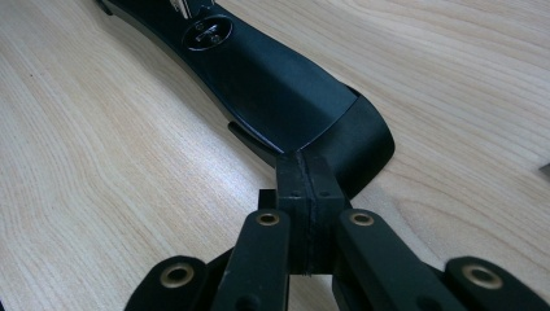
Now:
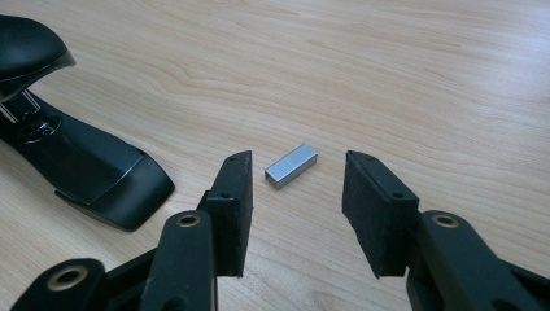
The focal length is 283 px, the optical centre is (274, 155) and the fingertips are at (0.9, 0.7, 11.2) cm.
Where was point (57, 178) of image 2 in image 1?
[236, 105]
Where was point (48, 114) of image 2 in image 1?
[215, 14]
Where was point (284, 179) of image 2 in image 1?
out of view
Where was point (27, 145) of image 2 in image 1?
[193, 53]
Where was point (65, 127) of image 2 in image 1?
[238, 35]
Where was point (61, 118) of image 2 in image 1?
[232, 21]
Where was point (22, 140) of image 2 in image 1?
[186, 44]
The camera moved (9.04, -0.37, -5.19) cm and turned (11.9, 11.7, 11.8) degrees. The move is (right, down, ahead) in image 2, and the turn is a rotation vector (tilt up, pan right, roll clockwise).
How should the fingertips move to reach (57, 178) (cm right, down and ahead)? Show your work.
In image 1: (236, 105)
Lens distortion: small
Corrected for the turn = (236, 105) rotated by (-11.9, -11.7, -11.8) degrees = (172, 178)
Shift in x = 172 - 57 = 115 px
Pixels from centre = 172 - 274 = -102 px
Depth = (focal length * move right - pixels from centre * move ahead) / shift = (283 * 9.04 - (-102) * (-5.19)) / 115 = (2558.32 - 529.38) / 115 = 2028.94 / 115 = 17.6 cm
Right of the camera = (x - centre x) * depth / focal length = (57 - 274) * 17.6 / 283 = -13.5 cm
Down from the camera = (y - centre y) * depth / focal length = (178 - 155) * 17.6 / 283 = 1.4 cm
From the fingertips = (right, down, depth) - fingertips = (-13.5, 1.4, 17.6) - (0.9, 0.7, 11.2) = (-14.4, 0.7, 6.4) cm
Between the fingers? no
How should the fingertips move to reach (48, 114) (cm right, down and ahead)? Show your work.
In image 1: (215, 14)
Lens distortion: small
Corrected for the turn = (215, 14) rotated by (-11.9, -11.7, -11.8) degrees = (136, 94)
Shift in x = 136 - 48 = 88 px
Pixels from centre = 136 - 274 = -138 px
Depth = (focal length * move right - pixels from centre * move ahead) / shift = (283 * 9.04 - (-138) * (-5.19)) / 88 = (2558.32 - 716.22) / 88 = 1842.1 / 88 = 20.9 cm
Right of the camera: about -16.9 cm
Down from the camera: about -3.0 cm
From the fingertips = (right, down, depth) - fingertips = (-16.9, -3.0, 20.9) - (0.9, 0.7, 11.2) = (-17.8, -3.7, 9.7) cm
Between the fingers? no
